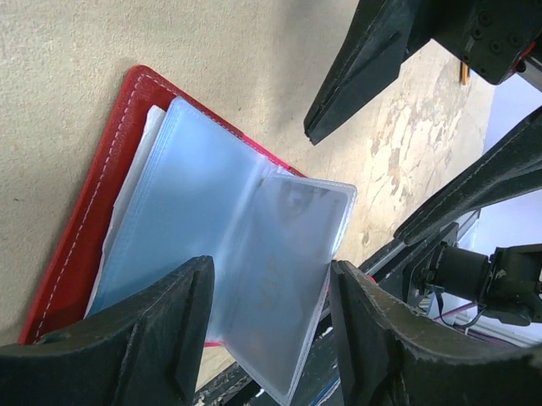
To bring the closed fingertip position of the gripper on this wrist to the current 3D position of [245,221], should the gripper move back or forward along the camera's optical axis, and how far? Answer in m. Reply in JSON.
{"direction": "forward", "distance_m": 0.030}

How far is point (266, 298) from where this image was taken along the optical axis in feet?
0.531

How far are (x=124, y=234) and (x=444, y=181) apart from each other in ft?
1.461

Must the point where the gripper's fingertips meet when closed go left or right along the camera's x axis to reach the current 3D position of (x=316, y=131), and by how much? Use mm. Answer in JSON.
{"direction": "right", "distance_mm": 19}

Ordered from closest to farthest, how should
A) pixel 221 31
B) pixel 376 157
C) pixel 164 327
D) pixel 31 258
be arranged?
pixel 164 327, pixel 31 258, pixel 221 31, pixel 376 157

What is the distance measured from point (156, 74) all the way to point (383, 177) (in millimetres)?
231

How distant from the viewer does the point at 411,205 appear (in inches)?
15.48

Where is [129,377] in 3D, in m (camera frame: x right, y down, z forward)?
(-0.028, 0.035, 0.074)

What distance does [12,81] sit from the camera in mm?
104

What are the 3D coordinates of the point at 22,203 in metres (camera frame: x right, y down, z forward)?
(-0.075, 0.000, 0.113)

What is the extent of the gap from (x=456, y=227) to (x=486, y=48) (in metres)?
0.454

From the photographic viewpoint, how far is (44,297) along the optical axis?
4.77 inches

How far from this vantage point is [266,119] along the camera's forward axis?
0.185 meters

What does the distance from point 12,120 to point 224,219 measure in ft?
0.293

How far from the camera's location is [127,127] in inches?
5.07

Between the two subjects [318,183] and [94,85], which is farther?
[318,183]

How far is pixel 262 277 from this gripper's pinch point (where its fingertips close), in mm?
20

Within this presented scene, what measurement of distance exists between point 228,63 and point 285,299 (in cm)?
10.4

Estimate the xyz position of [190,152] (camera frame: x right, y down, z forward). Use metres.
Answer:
(-0.032, -0.020, 0.147)

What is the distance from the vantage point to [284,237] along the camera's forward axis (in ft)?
0.529

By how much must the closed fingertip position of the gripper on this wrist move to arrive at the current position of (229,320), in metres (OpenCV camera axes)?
(-0.020, 0.032, 0.028)

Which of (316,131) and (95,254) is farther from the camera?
(316,131)

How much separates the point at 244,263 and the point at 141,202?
0.060 m

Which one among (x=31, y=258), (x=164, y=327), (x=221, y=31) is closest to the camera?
(x=164, y=327)

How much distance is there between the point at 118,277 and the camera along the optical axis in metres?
0.136

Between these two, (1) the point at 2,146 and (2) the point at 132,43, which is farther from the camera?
(2) the point at 132,43

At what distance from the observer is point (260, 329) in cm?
16.1
